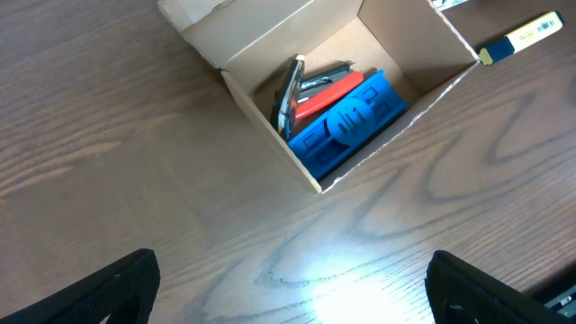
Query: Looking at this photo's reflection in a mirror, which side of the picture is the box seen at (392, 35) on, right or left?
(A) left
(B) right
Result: (A)
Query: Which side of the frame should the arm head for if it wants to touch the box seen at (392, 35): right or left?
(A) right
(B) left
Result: (A)
